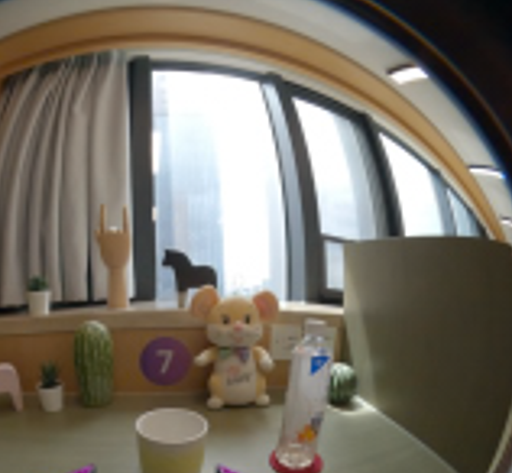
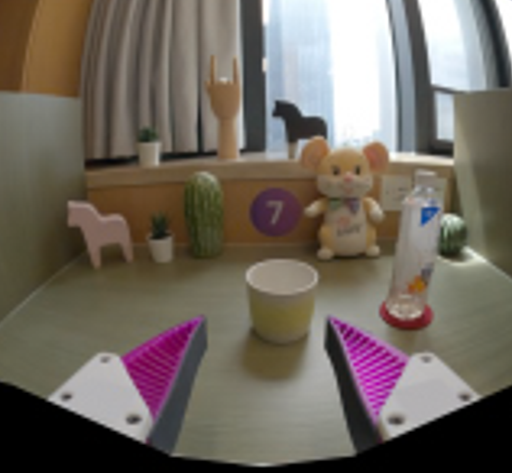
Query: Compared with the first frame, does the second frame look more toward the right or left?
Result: left
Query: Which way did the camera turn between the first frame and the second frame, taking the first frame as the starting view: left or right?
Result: left
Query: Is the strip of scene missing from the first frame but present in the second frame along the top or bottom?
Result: bottom
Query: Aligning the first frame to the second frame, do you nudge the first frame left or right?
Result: right
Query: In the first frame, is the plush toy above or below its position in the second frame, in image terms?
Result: below
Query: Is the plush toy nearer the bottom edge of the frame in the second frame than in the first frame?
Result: no
